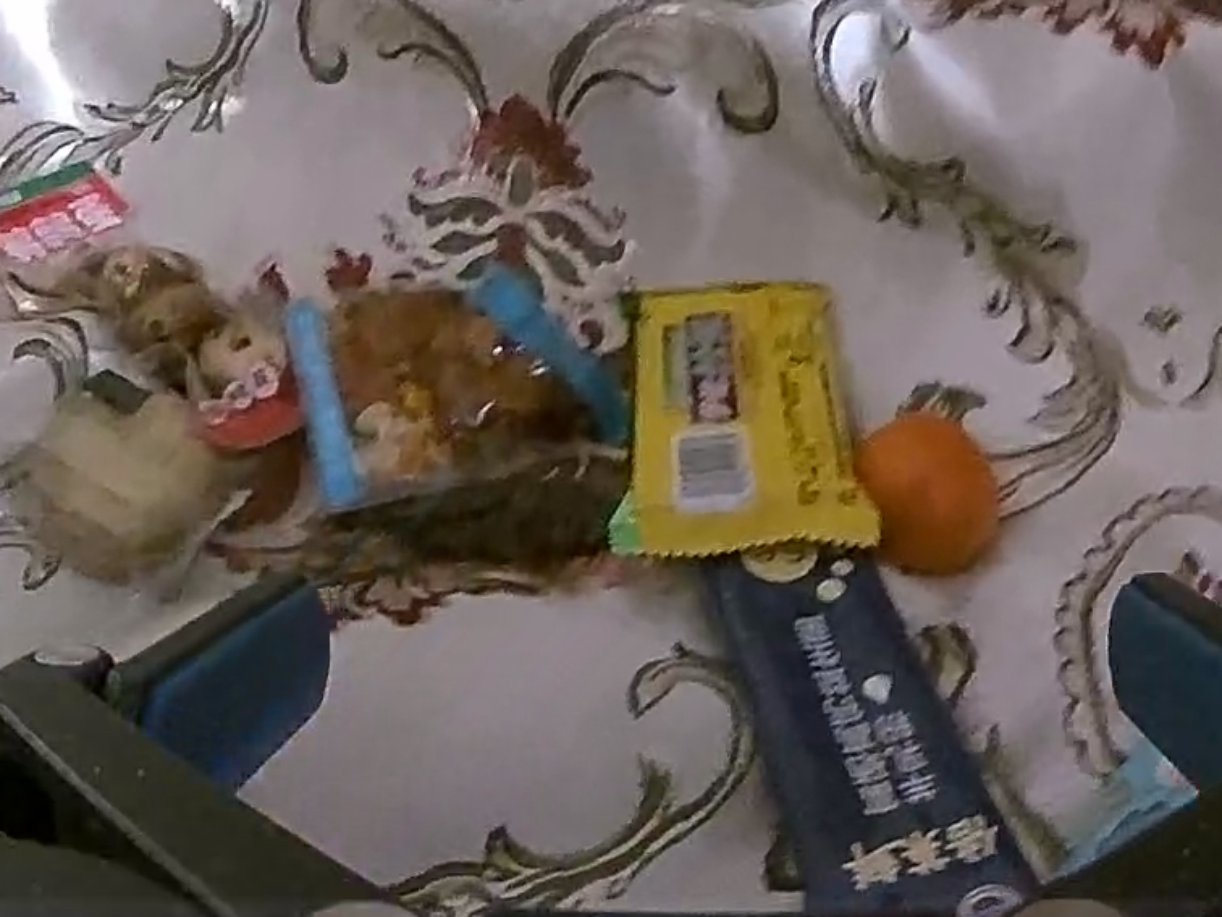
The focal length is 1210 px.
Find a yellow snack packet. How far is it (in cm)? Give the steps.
Pixel: (736, 387)
Endpoints: (635, 425), (843, 413)
Size in the image = sqrt((843 - 635)^2 + (425 - 413)^2) = 208 px
True size ≈ 4.9 cm
Distance from the camera = focal length * true size / size in the image = 1210 * 4.9 / 208 = 28.5 cm
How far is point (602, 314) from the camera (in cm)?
35.1
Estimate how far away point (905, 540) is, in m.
0.270
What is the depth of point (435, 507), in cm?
28.4
